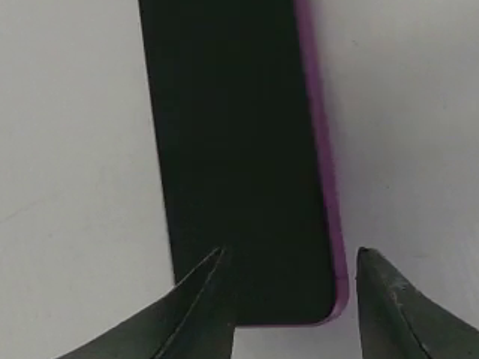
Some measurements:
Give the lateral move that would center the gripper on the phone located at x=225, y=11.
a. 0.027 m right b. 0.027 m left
b
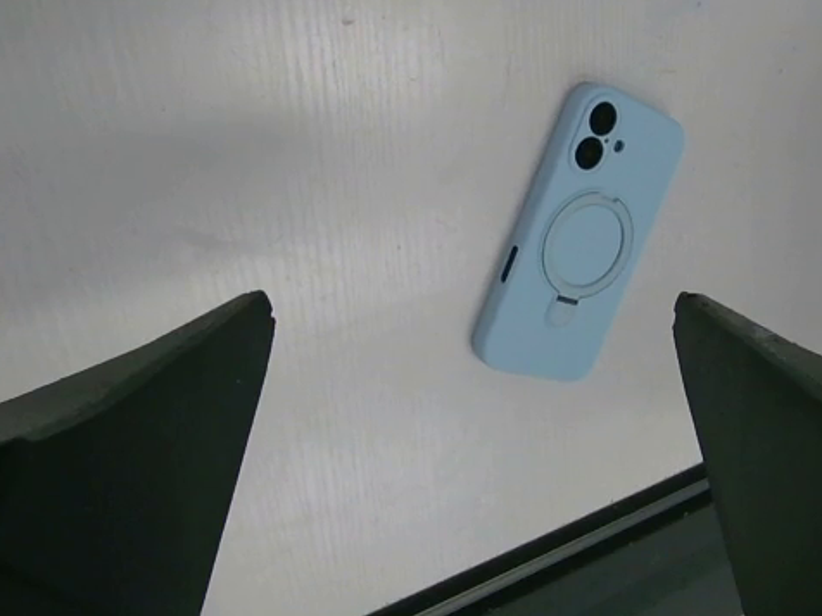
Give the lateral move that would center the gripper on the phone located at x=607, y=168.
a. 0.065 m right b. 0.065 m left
a
